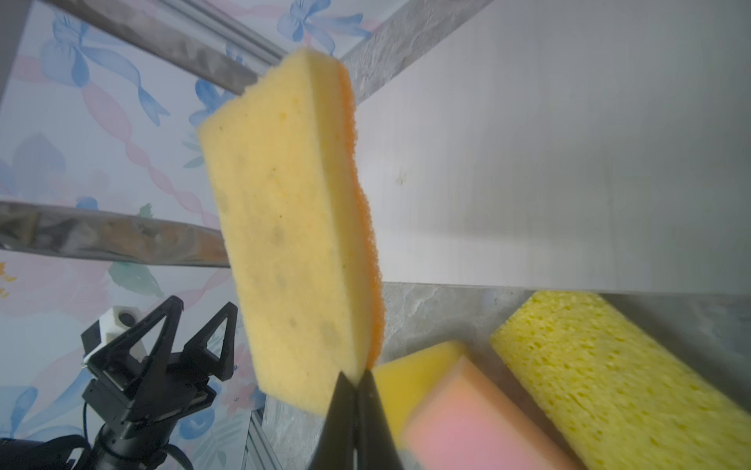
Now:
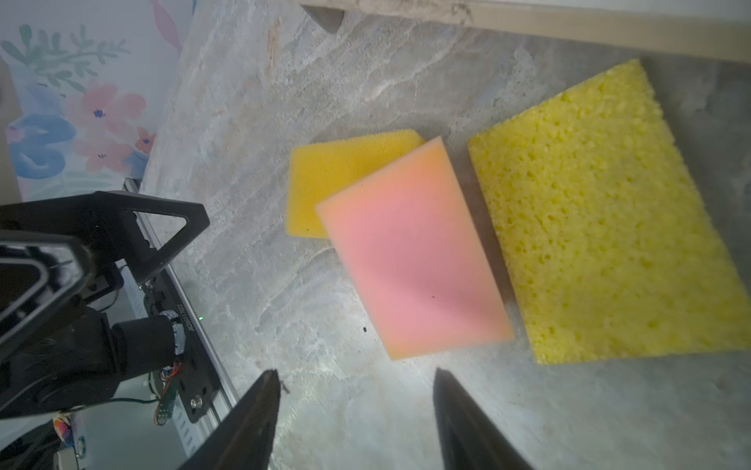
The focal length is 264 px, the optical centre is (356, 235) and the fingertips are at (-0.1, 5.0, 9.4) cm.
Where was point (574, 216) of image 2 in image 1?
[596, 390]
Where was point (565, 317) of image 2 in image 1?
out of view
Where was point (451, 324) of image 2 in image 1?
out of view
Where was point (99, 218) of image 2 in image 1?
out of view
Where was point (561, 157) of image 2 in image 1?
[558, 342]
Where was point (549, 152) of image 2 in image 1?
[548, 340]
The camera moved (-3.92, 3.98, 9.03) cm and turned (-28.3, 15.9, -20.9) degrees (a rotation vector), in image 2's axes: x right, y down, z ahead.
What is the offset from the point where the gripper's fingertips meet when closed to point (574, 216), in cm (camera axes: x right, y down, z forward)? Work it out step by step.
Match in image 1: (596, 390)
Lens distortion: small
Corrected for the turn = (596, 390) rotated by (28.3, -15.9, 20.9) degrees = (433, 277)
Shift in x = 433 − 574 = -141 px
Pixels from centre = 433 − 356 = 77 px
Depth = (focal length × move right − pixels from centre × move ahead) / shift = (264 × (-3.92) − 77 × 9.03) / (-141) = (-1034.88 − 695.31) / (-141) = -1730.19 / (-141) = 12.3 cm
Right of the camera = (x − centre x) × depth / focal length = (574 − 356) × 12.3 / 264 = 10.2 cm
Down from the camera = (y − centre y) × depth / focal length = (216 − 235) × 12.3 / 264 = -0.9 cm
From the fingertips = (right, down, depth) − fingertips = (10.2, -0.9, 12.3) − (-0.1, 5.0, 9.4) = (10.3, -5.9, 2.9) cm
Is that point where the fingertips would close? no
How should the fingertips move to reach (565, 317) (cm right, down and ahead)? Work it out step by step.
Match in image 1: out of view, so can't triangulate
Depth by eye ≈ 12.9 cm
Right of the camera ≈ 10.3 cm
Down from the camera ≈ 3.8 cm
From the fingertips = (right, down, depth) − fingertips = (10.3, 3.8, 12.9) − (-0.1, 5.0, 9.4) = (10.4, -1.2, 3.5) cm
Is that point where the fingertips would close? no
